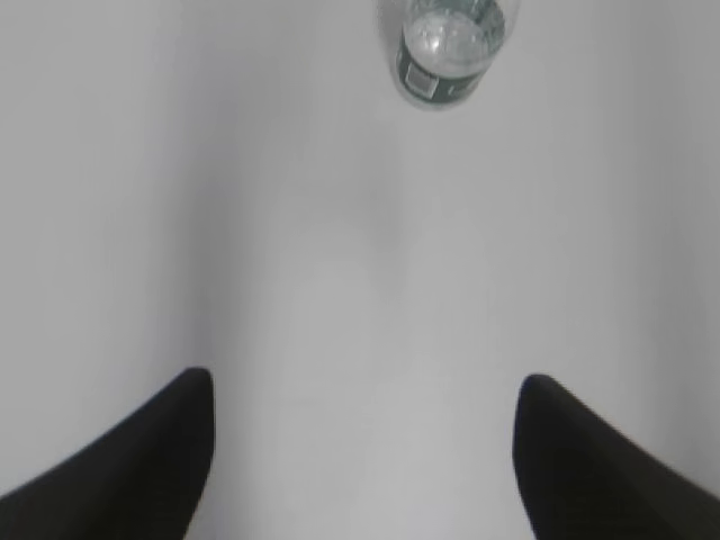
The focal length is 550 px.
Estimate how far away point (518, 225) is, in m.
0.402
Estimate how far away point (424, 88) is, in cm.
38.2
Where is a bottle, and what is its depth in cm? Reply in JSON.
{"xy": [451, 42], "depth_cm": 33.9}
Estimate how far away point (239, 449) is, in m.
0.389
